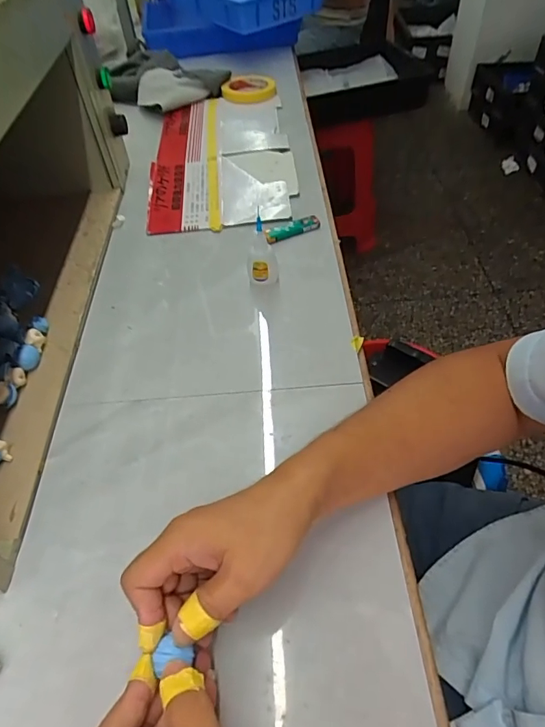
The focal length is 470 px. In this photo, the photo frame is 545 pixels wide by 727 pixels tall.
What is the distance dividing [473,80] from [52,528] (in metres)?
2.545

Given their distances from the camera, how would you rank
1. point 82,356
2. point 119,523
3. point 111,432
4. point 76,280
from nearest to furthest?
point 119,523 < point 111,432 < point 82,356 < point 76,280

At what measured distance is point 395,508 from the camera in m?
0.399

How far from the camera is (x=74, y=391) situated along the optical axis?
48.8cm

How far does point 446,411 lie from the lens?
1.279 ft

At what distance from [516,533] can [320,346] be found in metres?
0.294

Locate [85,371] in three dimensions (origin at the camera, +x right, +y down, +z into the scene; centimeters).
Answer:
(-20.0, 0.9, 50.4)

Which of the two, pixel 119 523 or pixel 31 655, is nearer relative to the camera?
pixel 31 655

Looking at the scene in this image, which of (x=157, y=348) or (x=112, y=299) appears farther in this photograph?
(x=112, y=299)

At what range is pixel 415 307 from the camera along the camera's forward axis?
1523mm

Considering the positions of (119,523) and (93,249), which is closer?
(119,523)

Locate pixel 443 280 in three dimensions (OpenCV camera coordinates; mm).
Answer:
(579, -280, 1594)

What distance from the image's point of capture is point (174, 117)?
861 millimetres

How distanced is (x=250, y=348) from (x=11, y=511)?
26.6 centimetres

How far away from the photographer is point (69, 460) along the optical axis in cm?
44.0

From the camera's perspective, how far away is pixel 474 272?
5.291ft

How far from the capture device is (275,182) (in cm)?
69.5

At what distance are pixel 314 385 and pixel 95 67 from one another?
20.44 inches

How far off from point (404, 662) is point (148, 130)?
3.027 feet

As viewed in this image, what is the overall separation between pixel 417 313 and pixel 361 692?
4.306ft

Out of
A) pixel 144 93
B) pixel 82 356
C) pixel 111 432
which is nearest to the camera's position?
pixel 111 432

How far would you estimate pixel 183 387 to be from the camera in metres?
0.488

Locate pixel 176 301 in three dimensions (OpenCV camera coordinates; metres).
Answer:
(-0.115, -0.074, 0.564)
